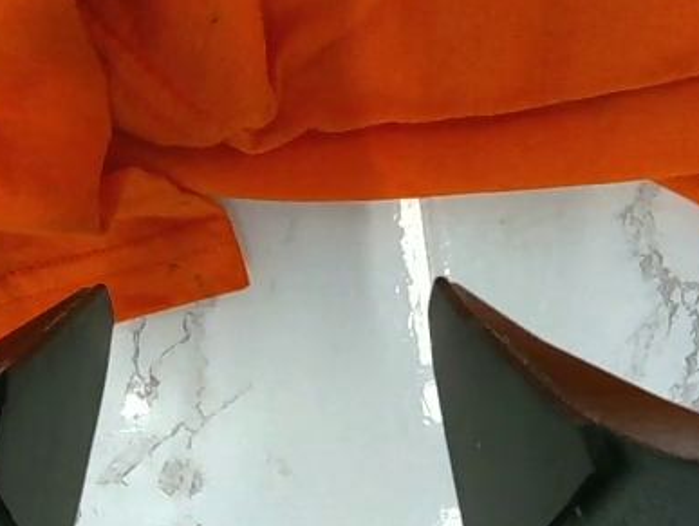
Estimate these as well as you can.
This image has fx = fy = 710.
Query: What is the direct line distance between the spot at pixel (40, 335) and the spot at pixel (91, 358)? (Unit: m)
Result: ~0.022 m
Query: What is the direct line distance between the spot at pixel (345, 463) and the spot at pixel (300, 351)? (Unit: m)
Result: ~0.038 m
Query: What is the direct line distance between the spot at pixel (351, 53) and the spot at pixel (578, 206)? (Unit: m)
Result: ~0.078 m
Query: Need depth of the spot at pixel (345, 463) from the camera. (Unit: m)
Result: ~0.210 m
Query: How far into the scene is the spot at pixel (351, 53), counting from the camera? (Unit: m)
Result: ~0.159 m
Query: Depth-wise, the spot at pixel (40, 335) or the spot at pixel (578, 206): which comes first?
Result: the spot at pixel (40, 335)
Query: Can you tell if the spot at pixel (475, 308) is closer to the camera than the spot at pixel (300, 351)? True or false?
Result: true
